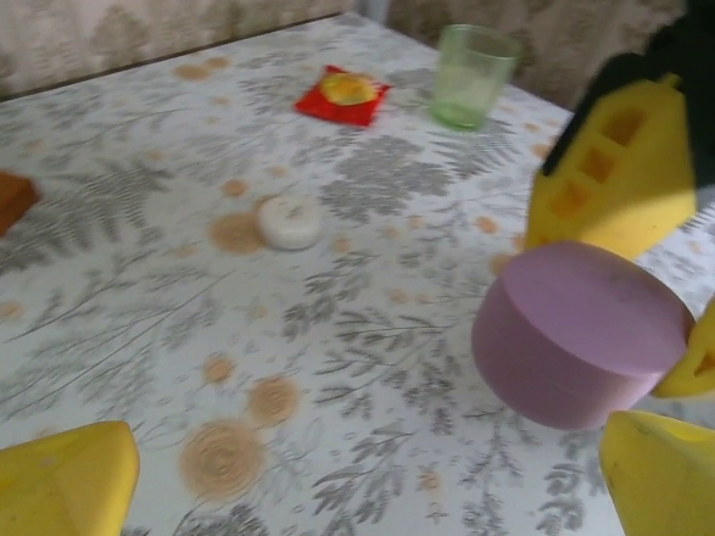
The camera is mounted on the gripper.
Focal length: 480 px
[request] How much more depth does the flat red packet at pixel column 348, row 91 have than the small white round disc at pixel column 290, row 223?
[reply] about 166 mm
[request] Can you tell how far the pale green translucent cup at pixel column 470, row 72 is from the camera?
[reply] about 482 mm
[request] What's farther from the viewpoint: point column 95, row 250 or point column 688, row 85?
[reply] point column 95, row 250
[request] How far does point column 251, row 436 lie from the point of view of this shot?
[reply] about 257 mm
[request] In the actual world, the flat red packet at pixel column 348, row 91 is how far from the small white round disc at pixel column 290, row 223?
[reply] about 234 mm
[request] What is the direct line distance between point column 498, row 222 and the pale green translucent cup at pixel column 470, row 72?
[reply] about 167 mm
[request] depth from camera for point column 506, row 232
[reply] about 420 mm
